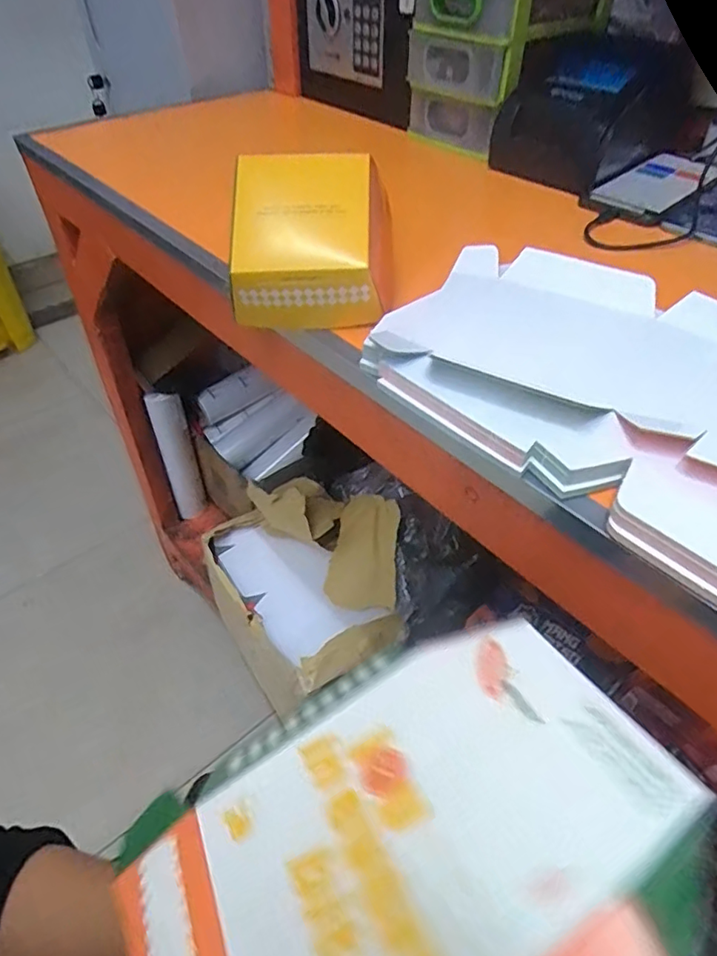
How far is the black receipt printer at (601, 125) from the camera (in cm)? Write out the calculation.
Endpoints: (497, 113), (689, 112)
Physical size ~ 20.1 cm
Size in pixels = sqrt((689 - 497)**2 + (113 - 112)**2) = 192 px
Focal length ~ 570 px
Distance = focal length * physical size / size in pixels = 570 * 20.1 / 192 = 59.7 cm
